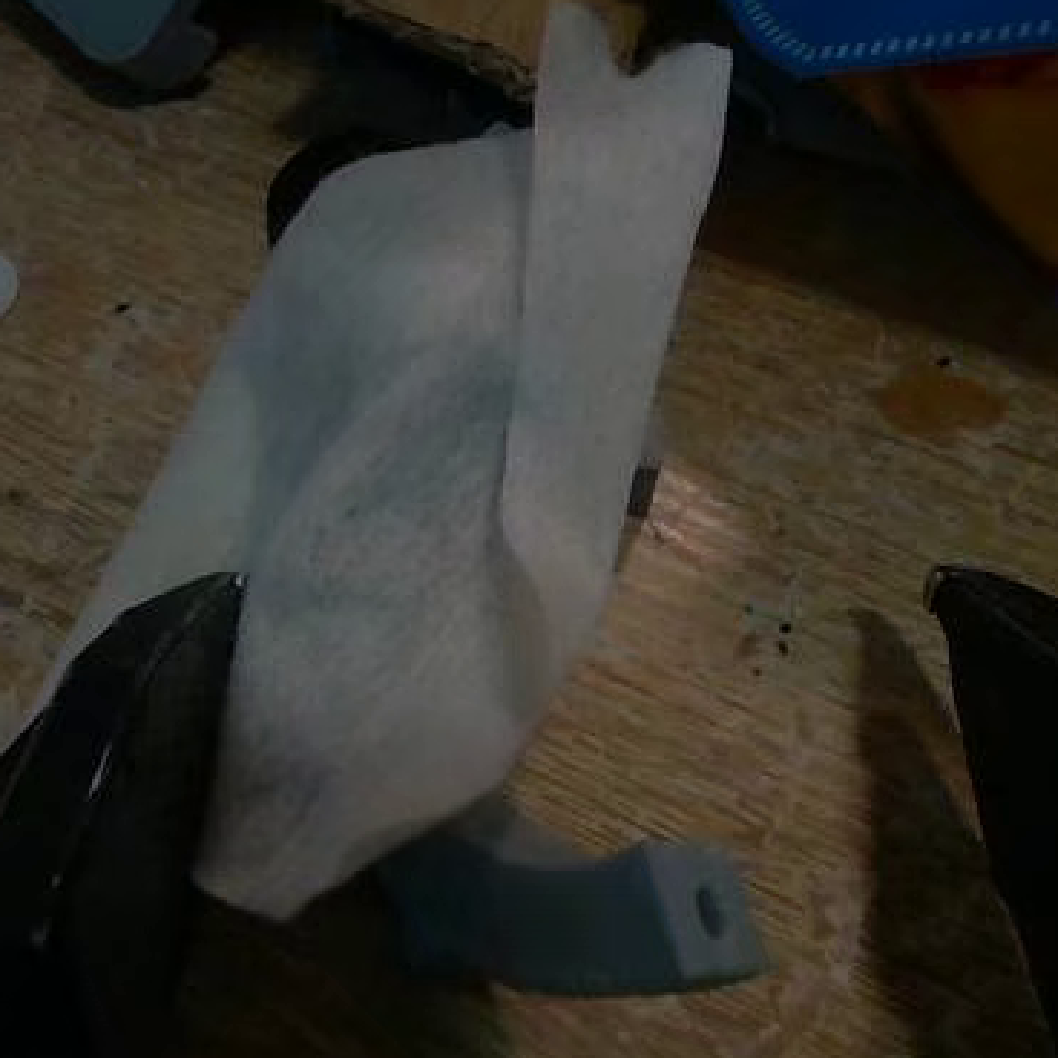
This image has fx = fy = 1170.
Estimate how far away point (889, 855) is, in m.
0.125
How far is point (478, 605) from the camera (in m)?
0.087
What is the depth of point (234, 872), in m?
0.091
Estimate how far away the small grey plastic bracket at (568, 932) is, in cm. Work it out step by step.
Real size ≈ 1.3 cm
Edge pixels: (556, 996), (584, 855)
Size in pixels = √((584 − 556)² + (996 − 855)²) = 144 px
Distance from the camera = focal length × real size / size in pixels = 1170 × 1.3 / 144 = 10.6 cm
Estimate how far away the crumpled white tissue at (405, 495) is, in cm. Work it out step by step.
Real size ≈ 7.8 cm
Edge pixels: (202, 884), (628, 71)
Size in pixels = √((628 − 202)² + (884 − 71)²) = 918 px
Distance from the camera = focal length × real size / size in pixels = 1170 × 7.8 / 918 = 9.9 cm
